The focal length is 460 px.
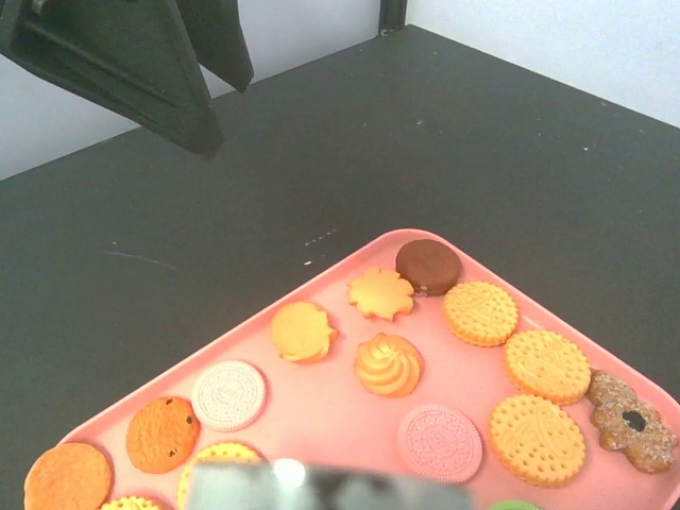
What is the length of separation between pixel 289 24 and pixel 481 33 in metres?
0.25

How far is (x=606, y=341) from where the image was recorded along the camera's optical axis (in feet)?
1.02

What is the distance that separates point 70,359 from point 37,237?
0.458 feet

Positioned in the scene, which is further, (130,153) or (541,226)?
(130,153)

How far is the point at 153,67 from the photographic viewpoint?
5.73 inches

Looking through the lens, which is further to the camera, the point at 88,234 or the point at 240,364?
the point at 88,234

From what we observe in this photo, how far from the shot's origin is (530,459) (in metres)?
0.24

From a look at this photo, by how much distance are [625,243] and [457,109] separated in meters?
0.22

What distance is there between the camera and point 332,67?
0.58m

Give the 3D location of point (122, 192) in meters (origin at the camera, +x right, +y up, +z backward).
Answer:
(-0.201, 0.058, -0.407)

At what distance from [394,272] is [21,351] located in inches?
10.30

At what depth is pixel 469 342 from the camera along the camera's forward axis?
0.30m

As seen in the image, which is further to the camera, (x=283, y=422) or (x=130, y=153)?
(x=130, y=153)

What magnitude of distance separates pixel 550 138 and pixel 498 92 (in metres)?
0.10

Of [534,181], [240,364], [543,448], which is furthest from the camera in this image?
[534,181]

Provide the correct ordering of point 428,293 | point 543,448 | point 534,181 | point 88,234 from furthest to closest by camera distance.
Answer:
point 534,181, point 88,234, point 428,293, point 543,448

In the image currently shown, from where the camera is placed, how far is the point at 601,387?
0.901 ft

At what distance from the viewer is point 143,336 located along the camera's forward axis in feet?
0.99

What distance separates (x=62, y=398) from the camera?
26.8cm

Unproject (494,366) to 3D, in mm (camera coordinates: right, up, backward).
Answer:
(94, -68, -292)

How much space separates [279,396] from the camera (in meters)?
0.27

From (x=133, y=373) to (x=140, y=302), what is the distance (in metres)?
0.06

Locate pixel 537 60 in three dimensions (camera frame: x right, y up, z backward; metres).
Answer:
(0.239, 0.238, -0.587)
